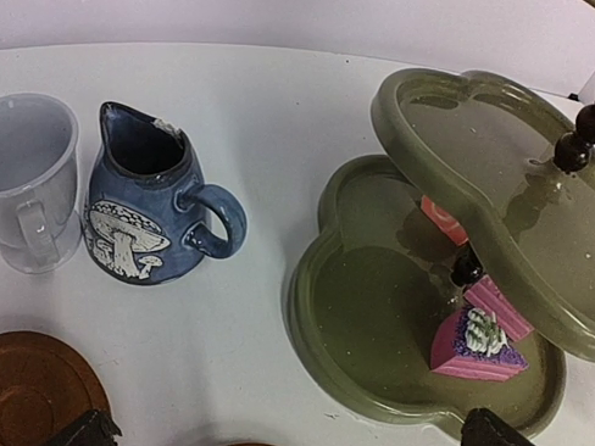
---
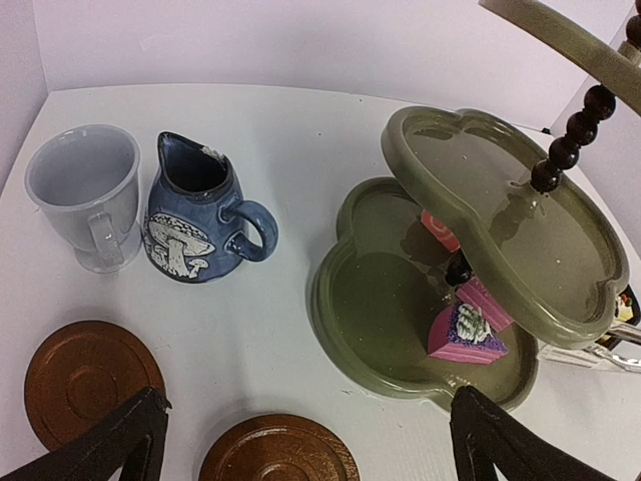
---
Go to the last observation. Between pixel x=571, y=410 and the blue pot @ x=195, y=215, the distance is 0.430 m.
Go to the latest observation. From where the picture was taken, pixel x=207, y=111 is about 0.409 m away.
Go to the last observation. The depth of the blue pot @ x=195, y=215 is 0.224 m.
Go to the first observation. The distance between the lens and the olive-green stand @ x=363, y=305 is 0.297 m.
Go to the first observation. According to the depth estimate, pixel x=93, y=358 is 0.226 m from the camera.
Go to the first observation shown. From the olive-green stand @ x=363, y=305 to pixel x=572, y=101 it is 0.769 m.
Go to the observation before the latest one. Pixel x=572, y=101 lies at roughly 0.736 m from the camera.
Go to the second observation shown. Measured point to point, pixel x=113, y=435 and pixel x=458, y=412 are 0.096 m apart.
